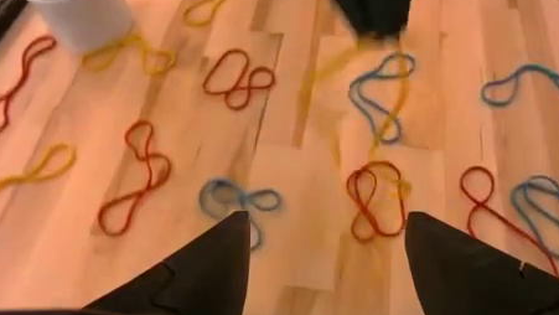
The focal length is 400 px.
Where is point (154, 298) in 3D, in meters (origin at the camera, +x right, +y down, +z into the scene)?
(-0.019, 0.021, 0.061)

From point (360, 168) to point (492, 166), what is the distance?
0.12 meters

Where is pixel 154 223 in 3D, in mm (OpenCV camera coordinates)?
(-110, 59, 358)

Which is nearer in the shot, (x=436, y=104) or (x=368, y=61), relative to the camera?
(x=436, y=104)

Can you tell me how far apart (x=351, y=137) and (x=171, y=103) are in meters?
0.19

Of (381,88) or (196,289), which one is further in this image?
(381,88)

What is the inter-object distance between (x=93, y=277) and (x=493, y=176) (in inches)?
13.94

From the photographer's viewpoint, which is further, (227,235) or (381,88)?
(381,88)

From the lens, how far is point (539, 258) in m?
0.30

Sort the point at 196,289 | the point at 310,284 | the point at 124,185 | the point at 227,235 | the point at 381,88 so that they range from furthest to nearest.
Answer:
the point at 381,88
the point at 124,185
the point at 310,284
the point at 227,235
the point at 196,289

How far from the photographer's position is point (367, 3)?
0.436ft

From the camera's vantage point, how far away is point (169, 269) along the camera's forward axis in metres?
0.07

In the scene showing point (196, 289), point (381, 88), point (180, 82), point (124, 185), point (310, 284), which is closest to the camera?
point (196, 289)

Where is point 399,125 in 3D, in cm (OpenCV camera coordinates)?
(11.6, -3.0, 38.3)

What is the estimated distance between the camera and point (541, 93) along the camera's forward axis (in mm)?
385

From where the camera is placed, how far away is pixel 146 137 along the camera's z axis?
1.346ft

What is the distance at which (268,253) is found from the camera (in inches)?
13.11

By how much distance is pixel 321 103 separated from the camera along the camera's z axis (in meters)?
0.41

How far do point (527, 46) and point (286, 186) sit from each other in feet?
0.99

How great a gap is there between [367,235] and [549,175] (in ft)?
0.56

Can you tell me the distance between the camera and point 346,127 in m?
0.39

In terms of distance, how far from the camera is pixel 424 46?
1.427 ft

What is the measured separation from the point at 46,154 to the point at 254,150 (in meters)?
0.21
